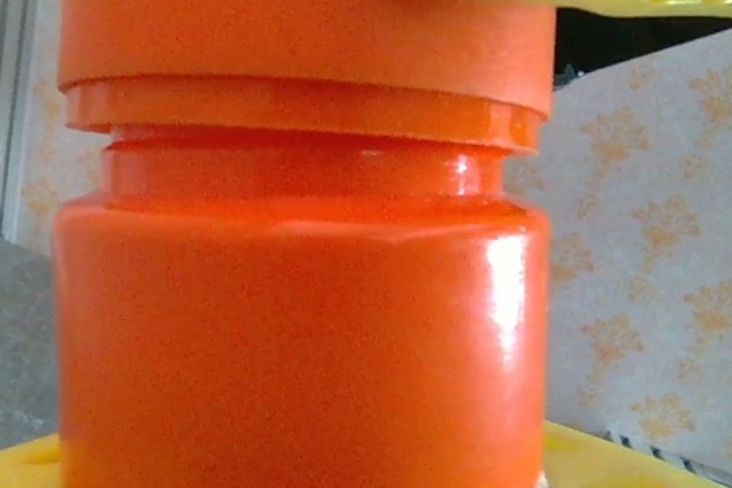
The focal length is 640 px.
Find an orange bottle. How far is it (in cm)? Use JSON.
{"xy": [297, 374], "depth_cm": 4.9}
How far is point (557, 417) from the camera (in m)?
0.646
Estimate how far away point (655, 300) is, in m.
0.595
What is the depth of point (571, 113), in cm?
57.6
